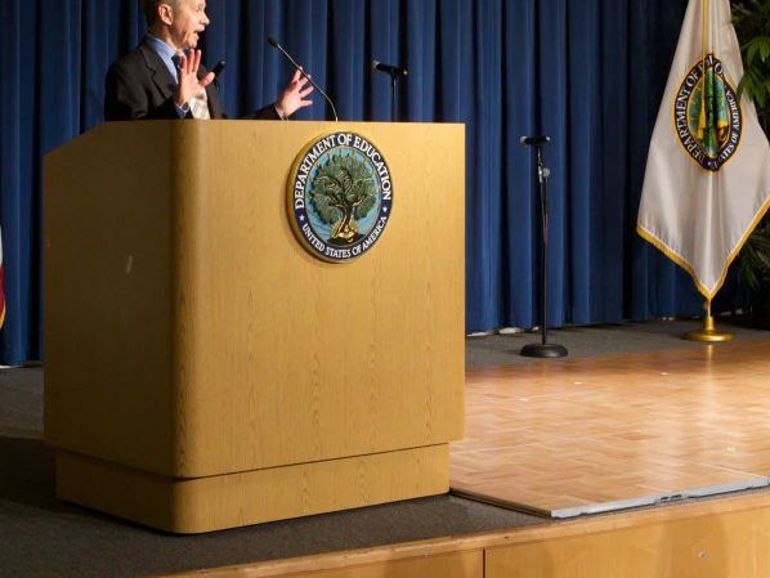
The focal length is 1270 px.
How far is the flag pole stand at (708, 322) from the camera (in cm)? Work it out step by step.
Edge pixels: (710, 300), (685, 339)
Real span ~ 23.3 cm
Span in the image = sqrt((710 - 685)**2 + (339 - 300)**2) = 46 px
Distance = focal length * real span / span in the image = 1270 * 23.3 / 46 = 643.3 cm
